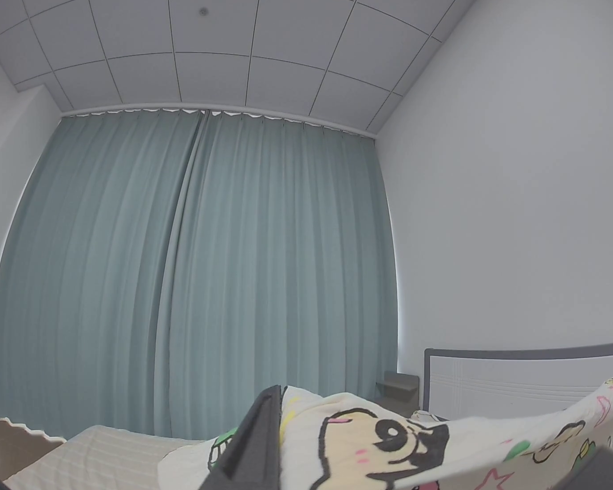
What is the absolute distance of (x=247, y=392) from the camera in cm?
119.5

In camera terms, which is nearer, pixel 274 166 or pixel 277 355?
pixel 277 355

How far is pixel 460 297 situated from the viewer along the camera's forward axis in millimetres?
1212

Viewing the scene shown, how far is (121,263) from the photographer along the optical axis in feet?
4.066

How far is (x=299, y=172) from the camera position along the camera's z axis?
1.914 meters

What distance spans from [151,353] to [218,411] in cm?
55.3

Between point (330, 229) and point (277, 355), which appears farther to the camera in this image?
point (330, 229)

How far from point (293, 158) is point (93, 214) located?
66.05 inches

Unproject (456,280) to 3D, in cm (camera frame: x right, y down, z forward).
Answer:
(91.6, 19.7, 126.1)

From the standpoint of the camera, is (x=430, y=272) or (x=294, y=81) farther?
(x=294, y=81)

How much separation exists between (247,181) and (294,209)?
42.1cm

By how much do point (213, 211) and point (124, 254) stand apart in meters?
0.692

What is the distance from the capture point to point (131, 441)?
2.090 feet

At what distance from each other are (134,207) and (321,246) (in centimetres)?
141.9

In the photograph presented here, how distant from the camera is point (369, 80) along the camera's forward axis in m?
1.757

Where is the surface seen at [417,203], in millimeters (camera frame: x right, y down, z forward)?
(853, -327, 1695)

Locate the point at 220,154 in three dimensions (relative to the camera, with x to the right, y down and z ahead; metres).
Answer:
(-0.686, -0.758, 1.760)

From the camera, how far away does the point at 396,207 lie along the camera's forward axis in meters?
1.970

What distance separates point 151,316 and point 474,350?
6.267 ft

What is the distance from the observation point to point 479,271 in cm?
111.2

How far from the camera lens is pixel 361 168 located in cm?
215.5
